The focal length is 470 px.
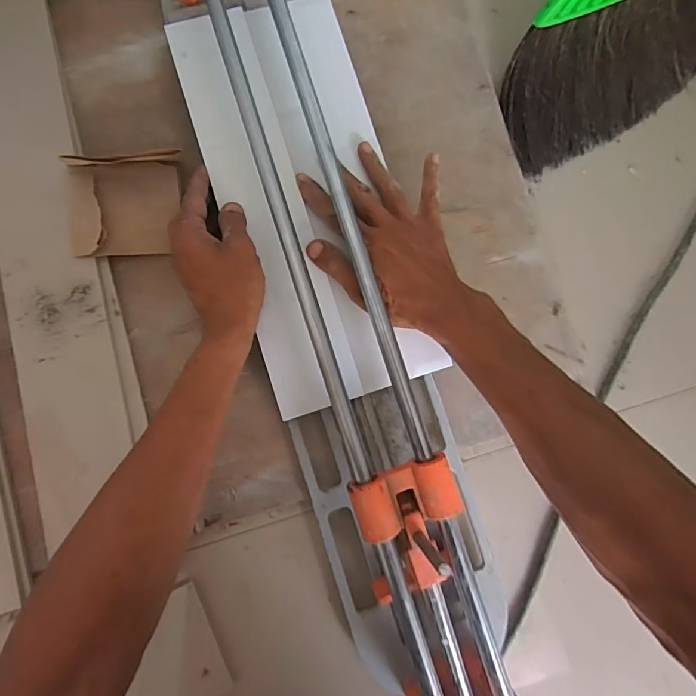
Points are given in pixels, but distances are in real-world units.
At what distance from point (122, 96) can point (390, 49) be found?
11.69 inches

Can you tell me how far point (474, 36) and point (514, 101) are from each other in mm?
94

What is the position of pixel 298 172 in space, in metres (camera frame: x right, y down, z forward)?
(-0.049, -0.172, 0.438)

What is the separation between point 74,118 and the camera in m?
0.429

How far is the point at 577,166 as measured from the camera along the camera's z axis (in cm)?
54.4

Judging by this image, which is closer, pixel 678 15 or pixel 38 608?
pixel 38 608

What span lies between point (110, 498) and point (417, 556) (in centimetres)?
24.5

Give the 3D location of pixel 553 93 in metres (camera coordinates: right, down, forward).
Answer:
(0.220, -0.279, 0.514)

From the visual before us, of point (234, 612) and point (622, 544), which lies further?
point (234, 612)

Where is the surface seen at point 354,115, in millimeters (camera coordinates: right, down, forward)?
(4, -234, 453)

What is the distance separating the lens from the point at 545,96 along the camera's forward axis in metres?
0.514

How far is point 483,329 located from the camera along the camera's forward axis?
39.1 cm

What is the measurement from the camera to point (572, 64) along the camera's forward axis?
504 millimetres

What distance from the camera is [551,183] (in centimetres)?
53.7

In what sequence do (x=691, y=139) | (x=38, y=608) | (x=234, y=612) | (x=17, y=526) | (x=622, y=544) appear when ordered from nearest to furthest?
(x=38, y=608) → (x=622, y=544) → (x=17, y=526) → (x=234, y=612) → (x=691, y=139)

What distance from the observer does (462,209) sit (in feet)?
1.683

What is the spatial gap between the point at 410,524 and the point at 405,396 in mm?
104

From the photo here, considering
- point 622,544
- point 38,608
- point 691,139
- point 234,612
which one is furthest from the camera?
point 691,139

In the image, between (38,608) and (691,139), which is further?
(691,139)

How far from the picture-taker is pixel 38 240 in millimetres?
413

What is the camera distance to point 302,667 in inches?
19.40

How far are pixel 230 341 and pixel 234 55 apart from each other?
0.824 ft

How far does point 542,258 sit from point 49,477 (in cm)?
53.5
